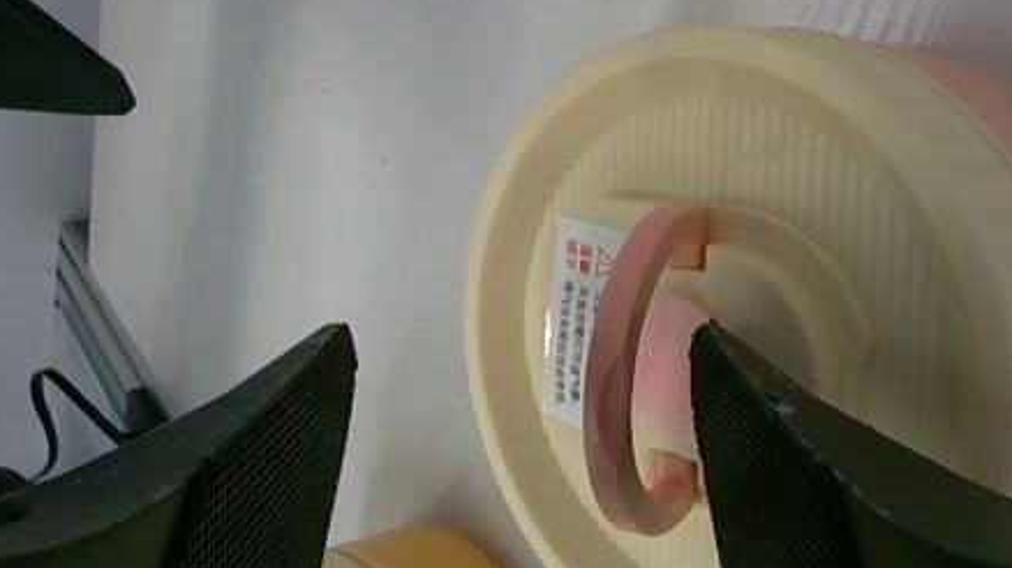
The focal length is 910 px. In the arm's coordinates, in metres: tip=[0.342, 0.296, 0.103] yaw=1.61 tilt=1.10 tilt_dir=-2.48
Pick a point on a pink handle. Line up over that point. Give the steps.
Pink handle: at (668, 241)
Spot straight below the gripper: (814, 287)
Offset right in the image ≈ 0.017 m (measured in the arm's xy plane; from this camera angle, the point appears left of the landing spot)
Offset up in the image ≈ 0.016 m
Image right, in the arm's axes = (cos(yaw), sin(yaw)) = (cos(1.61), sin(1.61)) = (-0.039, 0.999)
Image up, in the arm's axes = (-sin(yaw), cos(yaw)) = (-0.999, -0.039)
Move = offset right × image right + offset up × image up = 0.017 × (-0.039, 0.999) + 0.016 × (-0.999, -0.039) = (-0.017, 0.016) m
Target = tip + move = (0.342, 0.296) + (-0.017, 0.016) = (0.325, 0.312) m
Length of the move = √((-0.017)² + 0.016²) = 0.023 m
Already lined up (within 0.02 m)? 0.023 ≥ 0.02, so no
